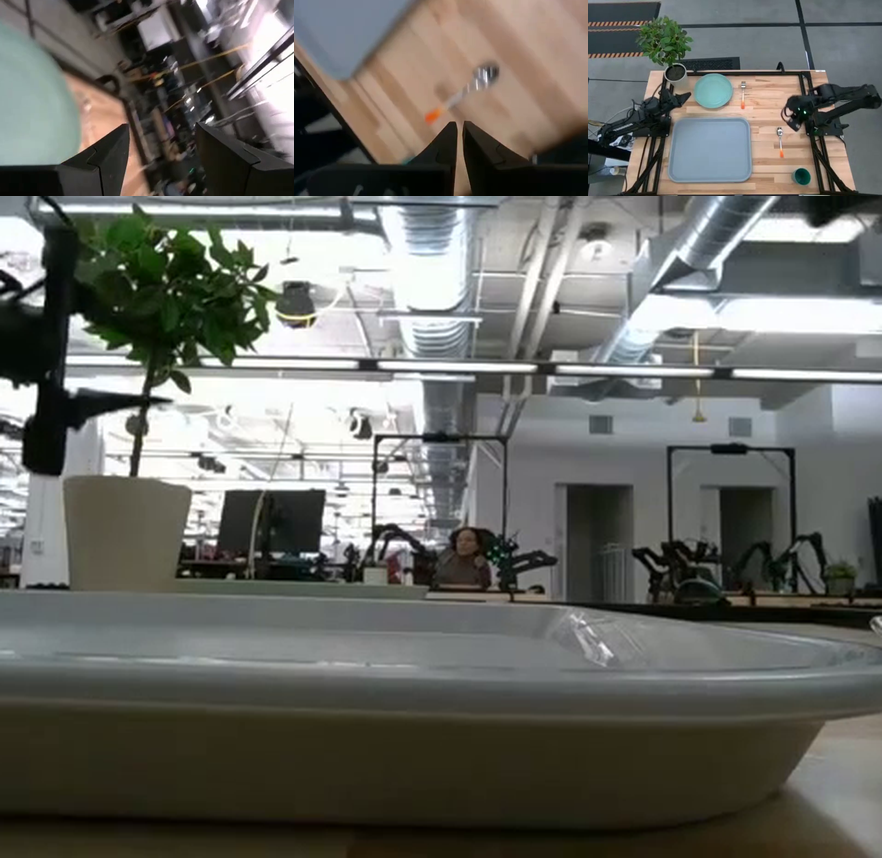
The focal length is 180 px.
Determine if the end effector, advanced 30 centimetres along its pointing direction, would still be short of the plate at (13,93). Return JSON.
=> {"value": false}
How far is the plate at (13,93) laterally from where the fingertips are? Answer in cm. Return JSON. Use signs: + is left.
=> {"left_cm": 21.7}
